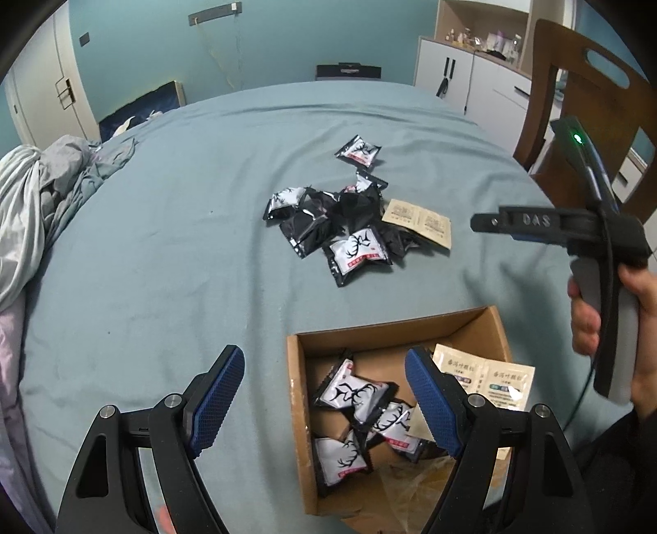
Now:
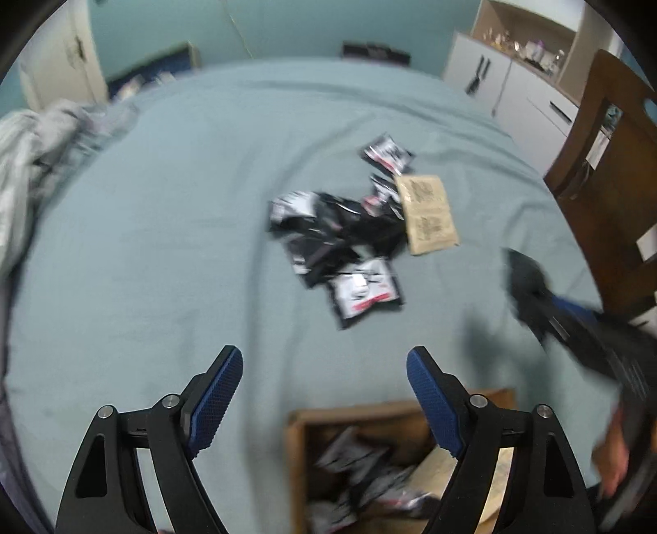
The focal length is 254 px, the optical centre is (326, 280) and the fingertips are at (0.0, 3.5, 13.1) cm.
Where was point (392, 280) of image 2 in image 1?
[378, 245]
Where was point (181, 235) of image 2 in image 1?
[188, 233]
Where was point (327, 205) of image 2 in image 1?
[311, 196]
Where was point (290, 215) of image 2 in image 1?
[281, 205]
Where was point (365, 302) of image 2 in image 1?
[357, 259]
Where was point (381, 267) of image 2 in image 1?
[367, 235]
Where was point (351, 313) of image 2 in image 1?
[346, 269]
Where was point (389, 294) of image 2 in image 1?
[377, 255]
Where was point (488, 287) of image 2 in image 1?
[463, 244]
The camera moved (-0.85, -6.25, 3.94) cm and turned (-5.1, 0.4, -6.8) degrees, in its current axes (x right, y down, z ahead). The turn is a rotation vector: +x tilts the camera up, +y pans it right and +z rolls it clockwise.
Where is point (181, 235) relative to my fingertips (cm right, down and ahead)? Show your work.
In image 1: (188, 233)
Lens distortion: too large to triangulate
Depth ≈ 26.2 cm
Right of the camera ≈ -17.0 cm
Down from the camera ≈ -5.3 cm
From the fingertips = (right, down, depth) - fingertips = (-17.0, -5.3, 26.2) - (0.0, 3.5, 13.1) = (-17.0, -8.8, 13.1) cm
Between the fingers? no
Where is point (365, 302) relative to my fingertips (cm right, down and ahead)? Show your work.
In image 1: (357, 259)
Lens distortion: small
With the camera's turn undone = (357, 259) rotated by (5.1, -0.4, 6.8) degrees = (359, 240)
Shift in y = 240 - 302 = -62 px
Pixels from centre = 240 - 280 = -40 px
Depth = (focal length · move down - pixels from centre · move ahead) / shift = (254 · (-6.25) - (-40) · 3.94) / (-62) = (-1587.5 - (-157.6)) / (-62) = -1429.9 / (-62) = 23.1 cm
Right of the camera = (x - centre x) · depth / focal length = (365 - 326) · 23.1 / 254 = 3.5 cm
Down from the camera = (y - centre y) · depth / focal length = (302 - 280) · 23.1 / 254 = 2.0 cm
From the fingertips = (right, down, depth) - fingertips = (3.5, 2.0, 23.1) - (0.0, 3.5, 13.1) = (3.5, -1.5, 10.0) cm
Between the fingers? no
